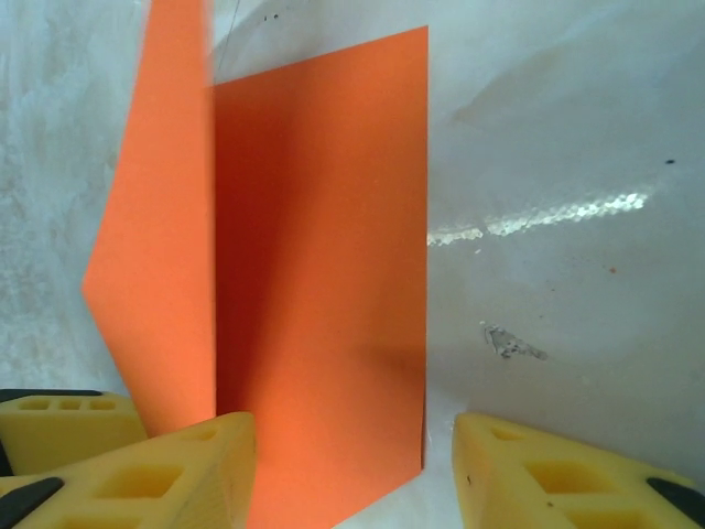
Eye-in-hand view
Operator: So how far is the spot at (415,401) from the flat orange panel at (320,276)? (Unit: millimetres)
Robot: 39
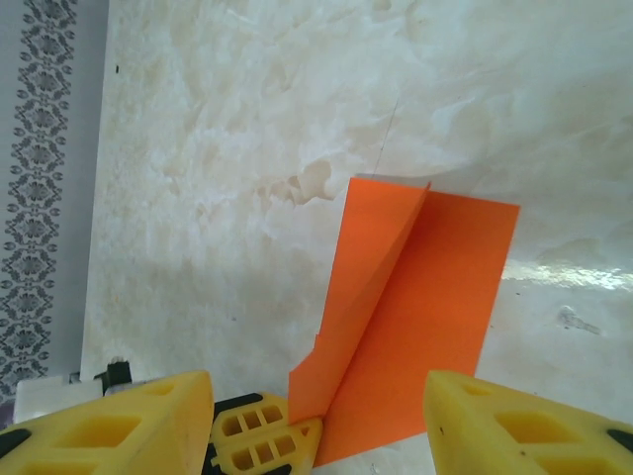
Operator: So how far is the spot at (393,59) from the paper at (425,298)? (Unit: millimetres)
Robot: 130
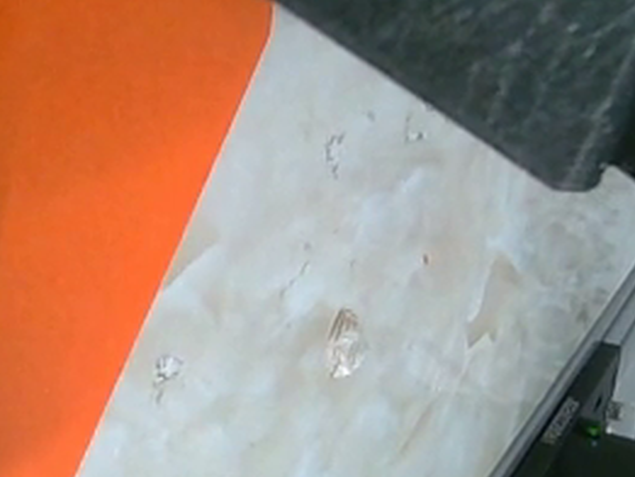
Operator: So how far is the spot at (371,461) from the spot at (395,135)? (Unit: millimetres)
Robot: 77
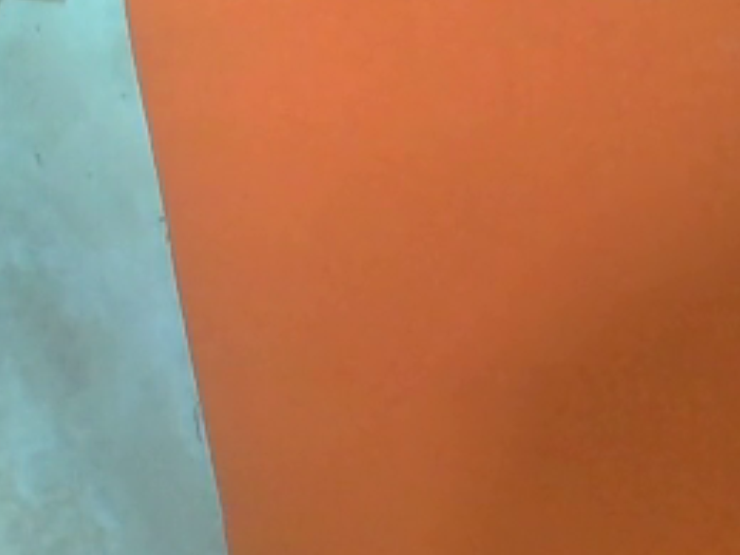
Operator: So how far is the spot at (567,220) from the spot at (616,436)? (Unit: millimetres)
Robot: 16
